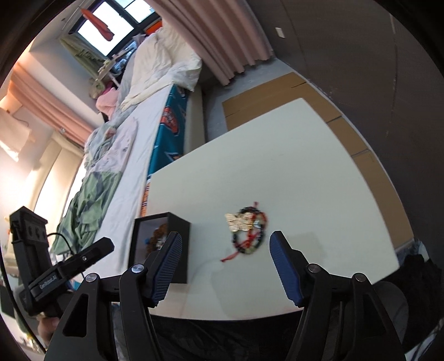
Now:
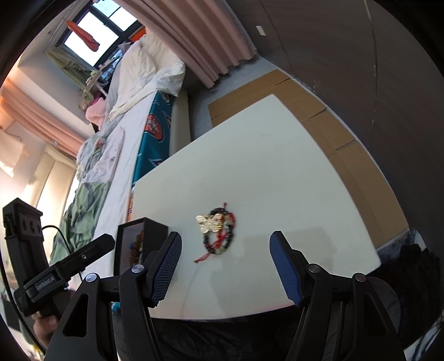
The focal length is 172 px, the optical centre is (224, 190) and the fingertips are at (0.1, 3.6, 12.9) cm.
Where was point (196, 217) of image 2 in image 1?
[224, 215]
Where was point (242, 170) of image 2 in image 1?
[274, 170]
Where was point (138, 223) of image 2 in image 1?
[159, 217]
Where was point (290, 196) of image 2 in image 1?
[322, 201]
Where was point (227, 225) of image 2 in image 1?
[259, 224]
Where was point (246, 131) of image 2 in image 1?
[276, 132]
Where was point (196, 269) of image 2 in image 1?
[222, 268]
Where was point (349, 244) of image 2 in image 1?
[373, 248]
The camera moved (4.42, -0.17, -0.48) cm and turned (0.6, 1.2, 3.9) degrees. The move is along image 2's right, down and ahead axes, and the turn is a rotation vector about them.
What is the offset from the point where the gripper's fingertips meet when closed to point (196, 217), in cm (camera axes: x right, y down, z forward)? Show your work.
In image 1: (224, 215)
Lens distortion: small
With the camera's turn undone = (224, 215) rotated by (-0.6, -1.2, -3.9) degrees = (222, 217)
Disparity in x = 222 - 196 = 26 px
Pixels from centre = 222 - 224 = -2 px
Depth = (focal length * move right - pixels from centre * move ahead) / disparity = (172 * 4.42 - (-2) * (-0.48)) / 26 = (760.24 - 0.96) / 26 = 759.28 / 26 = 29.2 cm
Right of the camera = (x - centre x) * depth / focal length = (196 - 224) * 29.2 / 172 = -4.8 cm
Down from the camera = (y - centre y) * depth / focal length = (217 - 190) * 29.2 / 172 = 4.6 cm
From the fingertips = (right, down, depth) - fingertips = (-4.8, 4.6, 29.2) - (0.1, 3.6, 12.9) = (-4.9, 1.0, 16.3) cm
If I closed now, would that point be between the fingertips? no
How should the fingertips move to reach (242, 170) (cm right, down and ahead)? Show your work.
In image 1: (274, 170)
Lens distortion: small
With the camera's turn undone = (274, 170) rotated by (-0.6, -1.2, -3.9) degrees = (269, 169)
Disparity in x = 269 - 242 = 27 px
Pixels from centre = 269 - 224 = 45 px
Depth = (focal length * move right - pixels from centre * move ahead) / disparity = (172 * 4.42 - 45 * (-0.48)) / 27 = (760.24 - (-21.6)) / 27 = 781.84 / 27 = 29.0 cm
Right of the camera: about 3.2 cm
Down from the camera: about -3.5 cm
From the fingertips = (right, down, depth) - fingertips = (3.2, -3.5, 29.0) - (0.1, 3.6, 12.9) = (3.1, -7.1, 16.1) cm
If I closed now, would that point be between the fingertips? no
